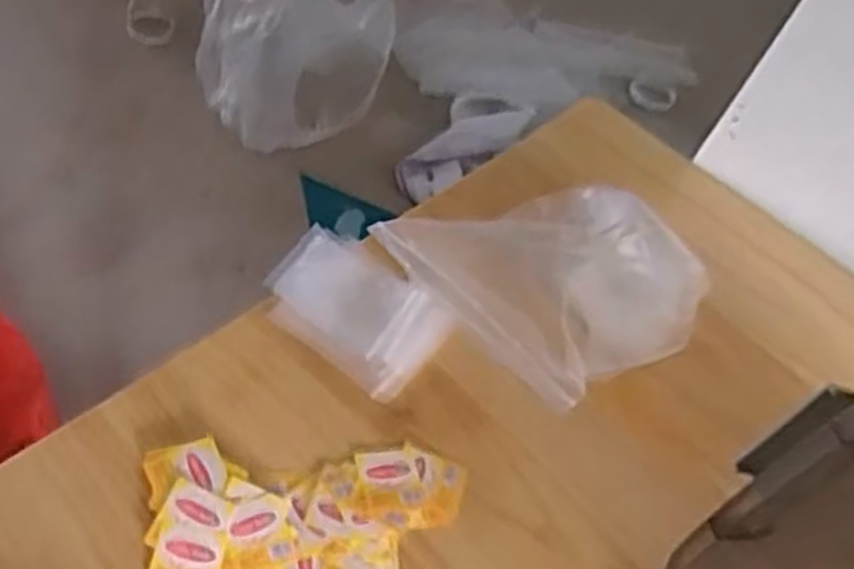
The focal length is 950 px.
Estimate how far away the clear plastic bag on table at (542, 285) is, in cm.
66.4
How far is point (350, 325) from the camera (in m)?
0.655
